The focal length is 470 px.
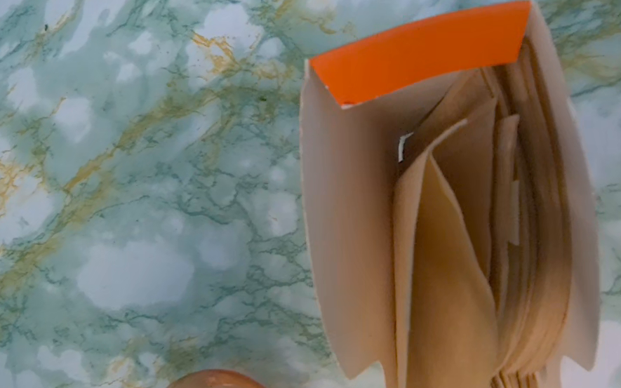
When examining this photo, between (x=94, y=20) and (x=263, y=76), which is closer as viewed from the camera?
(x=263, y=76)

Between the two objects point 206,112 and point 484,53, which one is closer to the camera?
point 484,53

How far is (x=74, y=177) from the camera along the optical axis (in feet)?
1.047

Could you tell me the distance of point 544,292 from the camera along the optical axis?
12.4 centimetres

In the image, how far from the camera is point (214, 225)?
0.267 metres

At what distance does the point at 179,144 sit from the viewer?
0.928ft

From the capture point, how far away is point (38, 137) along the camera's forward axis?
33.8 cm

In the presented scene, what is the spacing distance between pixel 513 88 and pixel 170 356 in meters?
0.234

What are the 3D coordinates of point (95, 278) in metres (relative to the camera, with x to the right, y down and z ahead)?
(-0.126, 0.047, 0.304)

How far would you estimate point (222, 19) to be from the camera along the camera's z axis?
27.5 centimetres

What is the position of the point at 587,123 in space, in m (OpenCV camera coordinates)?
(0.117, -0.028, 0.183)

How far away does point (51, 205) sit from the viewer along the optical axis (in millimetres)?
327

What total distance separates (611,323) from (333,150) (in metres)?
0.140

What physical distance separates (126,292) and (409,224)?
0.222 metres

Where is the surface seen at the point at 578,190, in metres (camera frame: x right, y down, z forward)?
(0.061, -0.001, 0.099)

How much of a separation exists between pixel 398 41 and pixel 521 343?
0.317 feet

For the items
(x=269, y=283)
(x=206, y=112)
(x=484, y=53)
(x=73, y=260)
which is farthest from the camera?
(x=73, y=260)

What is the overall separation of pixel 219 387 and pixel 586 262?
8.06 inches

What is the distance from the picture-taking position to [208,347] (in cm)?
26.3

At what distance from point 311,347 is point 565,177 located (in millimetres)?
162

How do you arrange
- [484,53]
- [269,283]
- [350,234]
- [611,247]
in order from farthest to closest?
1. [269,283]
2. [611,247]
3. [350,234]
4. [484,53]

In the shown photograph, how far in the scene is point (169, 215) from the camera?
282mm

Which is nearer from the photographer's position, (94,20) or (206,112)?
(206,112)
